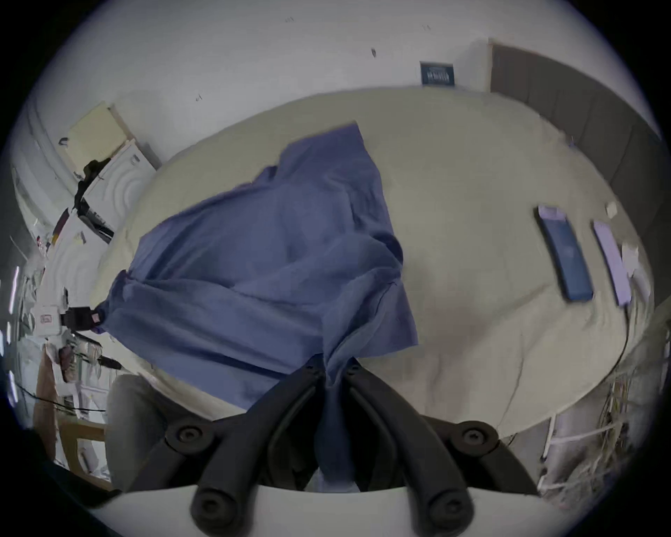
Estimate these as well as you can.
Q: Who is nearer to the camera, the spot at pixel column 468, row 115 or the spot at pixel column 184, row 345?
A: the spot at pixel column 184, row 345
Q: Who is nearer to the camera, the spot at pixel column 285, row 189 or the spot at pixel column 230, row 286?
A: the spot at pixel column 230, row 286
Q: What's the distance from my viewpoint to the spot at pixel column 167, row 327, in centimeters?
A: around 20.8cm
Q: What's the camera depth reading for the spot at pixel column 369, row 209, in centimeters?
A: around 23.5cm
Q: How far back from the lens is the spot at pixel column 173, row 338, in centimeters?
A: around 20.0cm
